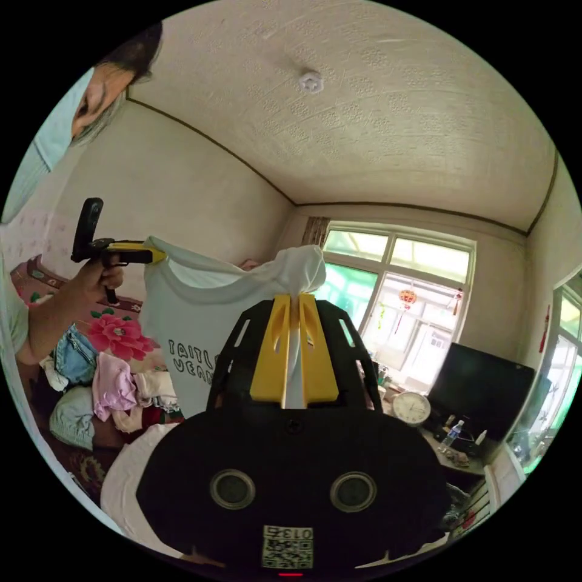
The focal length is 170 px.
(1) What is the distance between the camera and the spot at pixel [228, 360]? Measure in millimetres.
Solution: Close to 72 mm.
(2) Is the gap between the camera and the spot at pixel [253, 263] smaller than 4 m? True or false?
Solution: true
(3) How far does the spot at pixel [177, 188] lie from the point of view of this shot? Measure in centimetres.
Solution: About 146.6 cm.
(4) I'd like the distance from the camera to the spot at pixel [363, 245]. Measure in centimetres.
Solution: About 184.5 cm from the camera.
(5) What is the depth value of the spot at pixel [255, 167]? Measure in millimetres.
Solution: I'd say 1960 mm.
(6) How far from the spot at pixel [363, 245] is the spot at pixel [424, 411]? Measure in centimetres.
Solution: Estimated: 175.1 cm.
